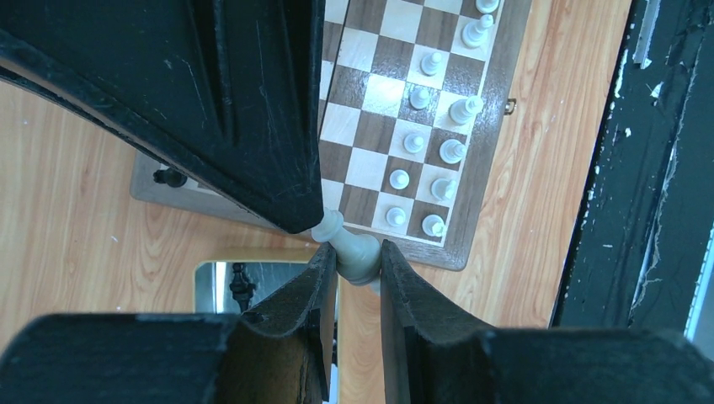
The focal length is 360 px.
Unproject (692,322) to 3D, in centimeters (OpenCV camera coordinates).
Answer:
(30.9, 11.0, 33.9)

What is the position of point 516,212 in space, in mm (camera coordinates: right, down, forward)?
(139, 6, 331)

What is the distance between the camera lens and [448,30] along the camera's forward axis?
0.29m

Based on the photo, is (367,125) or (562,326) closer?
(367,125)

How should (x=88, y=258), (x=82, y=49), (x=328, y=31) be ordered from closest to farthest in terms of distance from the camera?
(x=82, y=49)
(x=328, y=31)
(x=88, y=258)

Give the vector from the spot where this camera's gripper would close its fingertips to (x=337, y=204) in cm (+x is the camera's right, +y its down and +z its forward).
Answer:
(-2.0, -1.9, 15.2)

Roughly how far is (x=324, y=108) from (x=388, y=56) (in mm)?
66

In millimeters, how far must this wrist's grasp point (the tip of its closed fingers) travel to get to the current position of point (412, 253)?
165

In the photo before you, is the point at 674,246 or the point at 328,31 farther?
the point at 674,246

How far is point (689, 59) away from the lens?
320mm

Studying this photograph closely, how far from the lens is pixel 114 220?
325 mm

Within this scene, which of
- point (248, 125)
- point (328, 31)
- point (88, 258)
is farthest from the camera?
point (88, 258)

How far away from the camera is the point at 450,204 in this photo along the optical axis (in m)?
0.30

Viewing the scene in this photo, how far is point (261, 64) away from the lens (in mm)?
85

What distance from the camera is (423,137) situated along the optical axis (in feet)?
0.98

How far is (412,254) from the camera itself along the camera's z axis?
1.007ft

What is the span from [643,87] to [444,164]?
0.20 m

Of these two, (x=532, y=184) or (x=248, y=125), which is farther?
(x=532, y=184)

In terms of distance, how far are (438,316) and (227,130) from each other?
0.204 feet

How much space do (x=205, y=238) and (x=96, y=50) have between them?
287 mm

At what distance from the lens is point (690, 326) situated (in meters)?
0.34

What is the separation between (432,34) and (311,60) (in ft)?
0.78

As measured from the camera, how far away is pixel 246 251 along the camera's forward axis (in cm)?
31.5

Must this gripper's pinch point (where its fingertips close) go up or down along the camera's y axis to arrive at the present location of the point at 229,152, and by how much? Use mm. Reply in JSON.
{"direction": "up", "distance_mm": 30}

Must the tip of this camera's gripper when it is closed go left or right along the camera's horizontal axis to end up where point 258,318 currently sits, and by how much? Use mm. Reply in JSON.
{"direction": "left", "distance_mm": 20}

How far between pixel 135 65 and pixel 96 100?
1.1 cm

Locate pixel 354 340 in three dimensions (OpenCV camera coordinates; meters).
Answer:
(-0.009, 0.125, 0.338)
